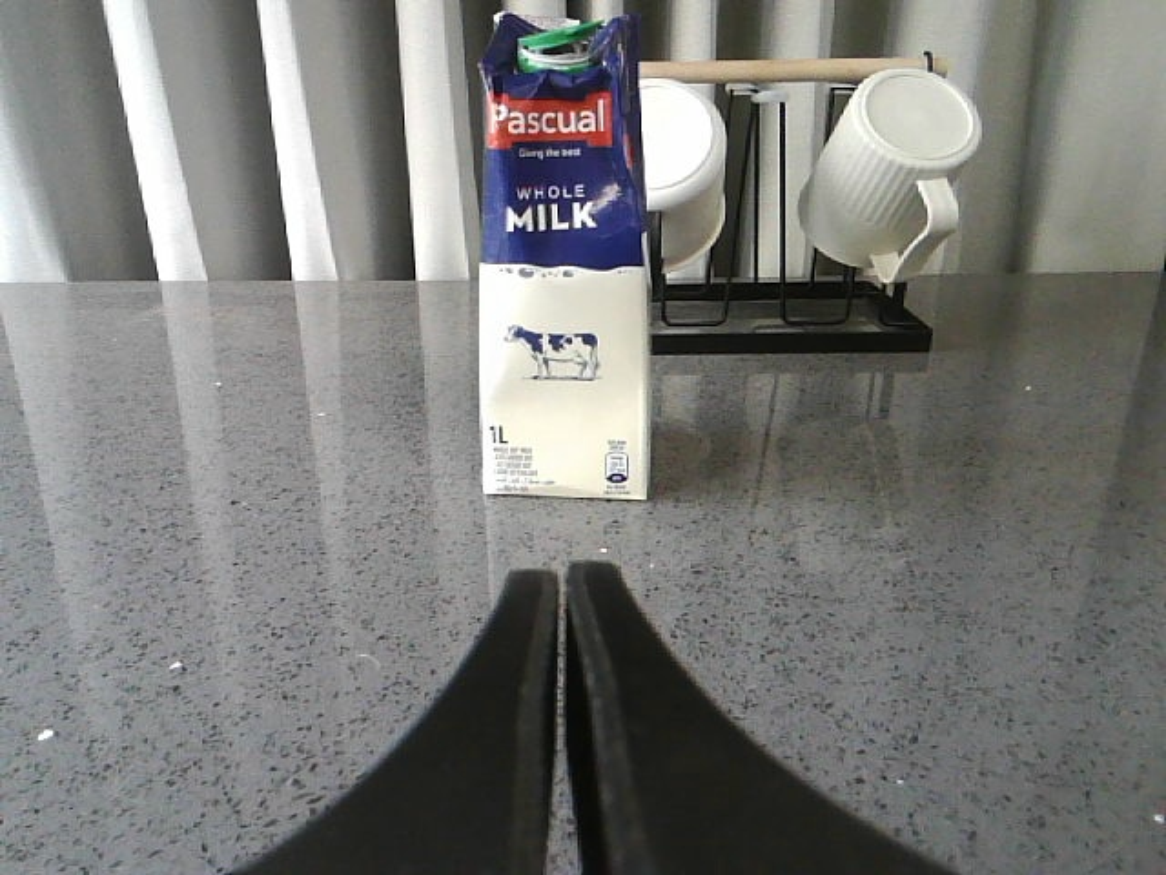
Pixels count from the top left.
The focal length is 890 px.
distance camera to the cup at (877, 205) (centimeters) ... 52.5
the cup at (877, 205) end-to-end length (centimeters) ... 11.9
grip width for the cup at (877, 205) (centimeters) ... 8.5
